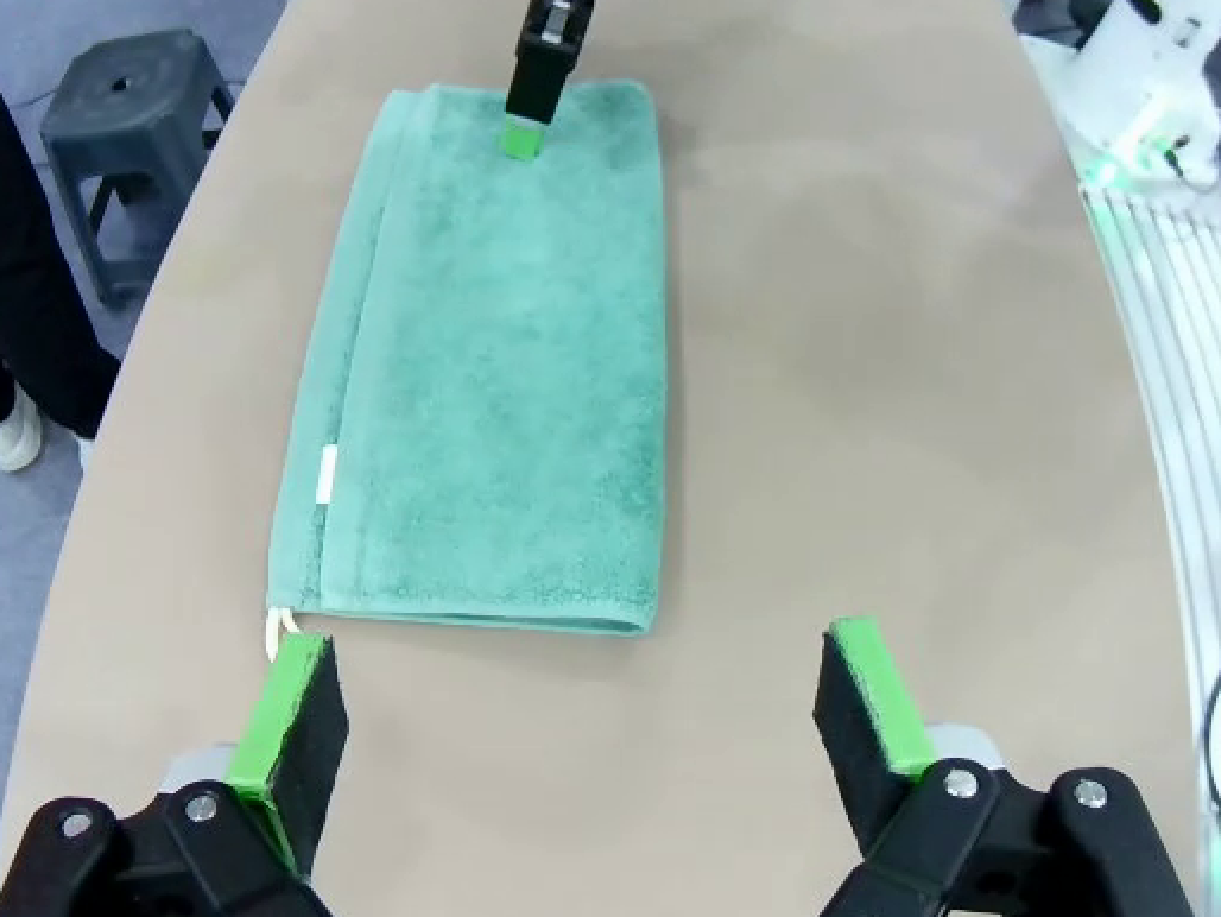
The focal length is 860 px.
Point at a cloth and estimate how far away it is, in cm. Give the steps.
Position in the image: (483, 386)
Endpoints: (313, 338), (663, 361)
Apparent span = sqrt((663 - 313)**2 + (361 - 338)**2) = 351 px
True span ~ 18.5 cm
Depth = focal length * true span / apparent span = 860 * 18.5 / 351 = 45.3 cm
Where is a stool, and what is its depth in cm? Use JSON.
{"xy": [124, 124], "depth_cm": 115.6}
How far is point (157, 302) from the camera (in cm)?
45.3
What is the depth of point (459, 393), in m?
0.43
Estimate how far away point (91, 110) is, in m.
1.18
